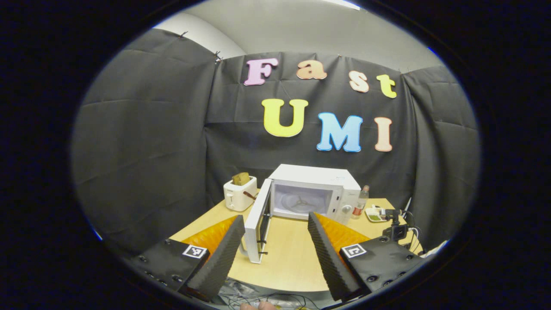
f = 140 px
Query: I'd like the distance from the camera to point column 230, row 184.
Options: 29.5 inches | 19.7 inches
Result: 29.5 inches
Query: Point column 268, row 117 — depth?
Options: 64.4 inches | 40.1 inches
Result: 40.1 inches
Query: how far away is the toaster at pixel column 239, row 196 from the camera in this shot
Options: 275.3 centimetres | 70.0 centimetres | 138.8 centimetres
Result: 70.0 centimetres
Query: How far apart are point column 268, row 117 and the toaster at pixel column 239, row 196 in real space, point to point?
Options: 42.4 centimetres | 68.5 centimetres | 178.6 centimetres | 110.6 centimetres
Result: 68.5 centimetres
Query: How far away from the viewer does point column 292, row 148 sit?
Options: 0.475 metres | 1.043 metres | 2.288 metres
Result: 1.043 metres
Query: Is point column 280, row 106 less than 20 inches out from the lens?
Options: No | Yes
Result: No
